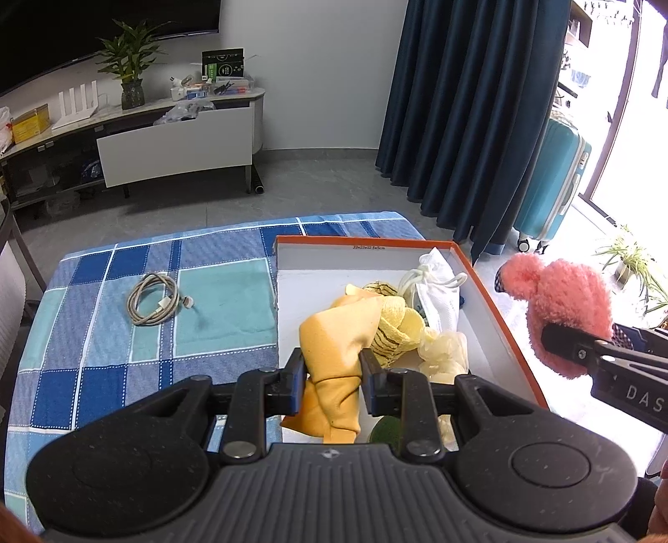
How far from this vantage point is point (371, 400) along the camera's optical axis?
0.101 m

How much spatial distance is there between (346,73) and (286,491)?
1.727 meters

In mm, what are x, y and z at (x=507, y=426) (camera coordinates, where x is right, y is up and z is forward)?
(42, -34, 63)

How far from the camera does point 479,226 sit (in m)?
1.081

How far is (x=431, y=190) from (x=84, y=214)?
158.0 centimetres

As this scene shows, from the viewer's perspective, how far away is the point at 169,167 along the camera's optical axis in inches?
39.10

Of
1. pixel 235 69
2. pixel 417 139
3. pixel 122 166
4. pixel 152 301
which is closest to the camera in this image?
pixel 152 301

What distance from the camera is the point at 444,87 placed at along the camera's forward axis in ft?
3.417

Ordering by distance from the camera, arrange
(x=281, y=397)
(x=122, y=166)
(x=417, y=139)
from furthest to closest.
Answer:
(x=417, y=139)
(x=122, y=166)
(x=281, y=397)

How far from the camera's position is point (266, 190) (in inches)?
52.95

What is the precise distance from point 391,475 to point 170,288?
1.109ft

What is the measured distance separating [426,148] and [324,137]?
0.621 meters

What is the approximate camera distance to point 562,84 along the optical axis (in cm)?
120.0

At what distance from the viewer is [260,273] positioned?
14.75 inches

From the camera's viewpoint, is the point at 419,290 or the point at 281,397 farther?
the point at 419,290

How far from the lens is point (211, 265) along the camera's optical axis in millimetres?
375

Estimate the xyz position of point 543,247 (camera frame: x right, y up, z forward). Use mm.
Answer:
(1027, 193, 1290)

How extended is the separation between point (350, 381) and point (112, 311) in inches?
12.38

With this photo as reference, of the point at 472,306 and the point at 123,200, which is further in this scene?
the point at 123,200

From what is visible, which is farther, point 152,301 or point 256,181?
point 256,181

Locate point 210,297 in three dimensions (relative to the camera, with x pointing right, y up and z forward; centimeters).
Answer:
(-14.1, -1.1, 33.7)

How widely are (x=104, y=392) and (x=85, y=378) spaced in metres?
0.032

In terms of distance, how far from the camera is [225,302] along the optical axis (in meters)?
0.334
